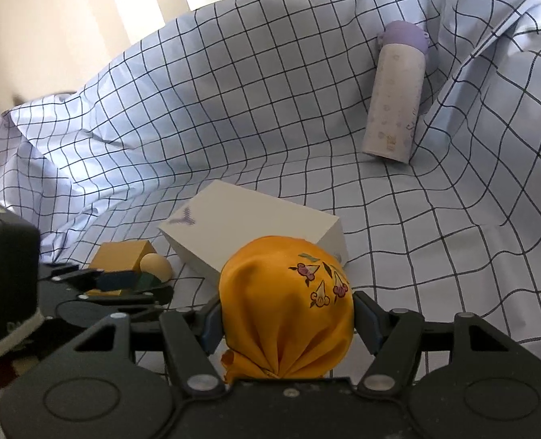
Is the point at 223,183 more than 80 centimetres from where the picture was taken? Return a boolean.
false

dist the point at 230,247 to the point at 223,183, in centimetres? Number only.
11.1

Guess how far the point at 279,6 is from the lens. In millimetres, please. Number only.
342

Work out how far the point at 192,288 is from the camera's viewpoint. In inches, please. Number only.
11.5

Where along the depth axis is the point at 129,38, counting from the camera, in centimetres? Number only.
42.8

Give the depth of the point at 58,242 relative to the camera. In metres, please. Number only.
0.437

